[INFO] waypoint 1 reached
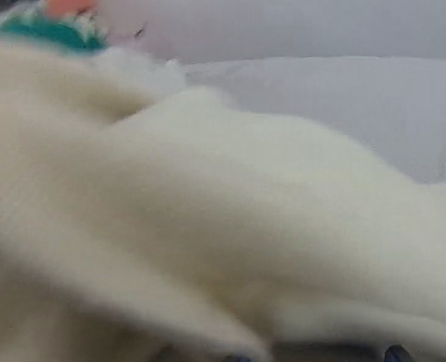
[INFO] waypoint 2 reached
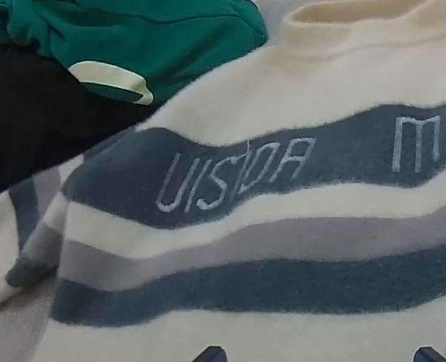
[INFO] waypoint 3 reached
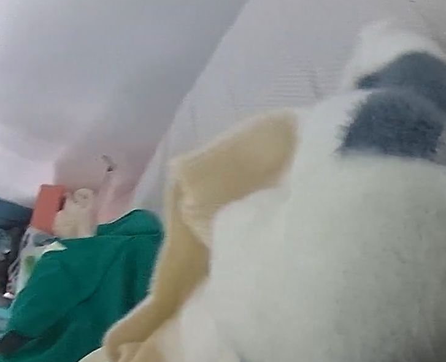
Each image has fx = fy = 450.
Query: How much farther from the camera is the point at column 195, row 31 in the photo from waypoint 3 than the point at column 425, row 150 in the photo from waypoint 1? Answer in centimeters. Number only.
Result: 110
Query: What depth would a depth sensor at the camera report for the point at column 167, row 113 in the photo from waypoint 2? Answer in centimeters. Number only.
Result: 38
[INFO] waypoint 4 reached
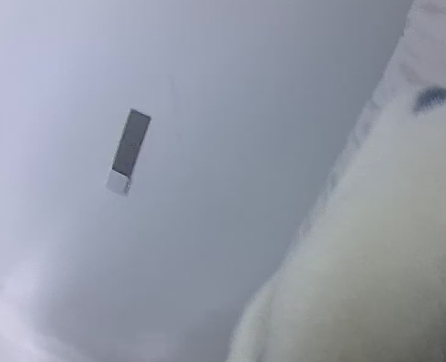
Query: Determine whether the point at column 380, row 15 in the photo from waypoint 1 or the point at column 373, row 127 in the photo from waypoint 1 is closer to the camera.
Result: point at column 373, row 127 in the photo from waypoint 1
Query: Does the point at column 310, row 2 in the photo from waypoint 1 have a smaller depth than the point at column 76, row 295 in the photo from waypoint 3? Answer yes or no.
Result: No.
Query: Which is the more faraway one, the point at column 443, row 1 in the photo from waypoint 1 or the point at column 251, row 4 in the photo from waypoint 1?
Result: point at column 251, row 4 in the photo from waypoint 1
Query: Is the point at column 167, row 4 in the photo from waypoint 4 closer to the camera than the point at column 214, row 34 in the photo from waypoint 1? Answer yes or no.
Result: Yes.
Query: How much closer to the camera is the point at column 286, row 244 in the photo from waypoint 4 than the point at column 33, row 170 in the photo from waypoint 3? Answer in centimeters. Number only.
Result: 37
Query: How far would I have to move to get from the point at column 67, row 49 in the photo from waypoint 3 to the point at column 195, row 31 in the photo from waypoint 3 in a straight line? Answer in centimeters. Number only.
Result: 47
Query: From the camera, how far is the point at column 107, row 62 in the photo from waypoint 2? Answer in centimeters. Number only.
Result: 50
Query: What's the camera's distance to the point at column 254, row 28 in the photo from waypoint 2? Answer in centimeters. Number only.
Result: 60
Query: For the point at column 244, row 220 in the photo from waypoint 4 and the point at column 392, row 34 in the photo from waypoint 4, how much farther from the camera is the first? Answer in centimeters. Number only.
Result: 31
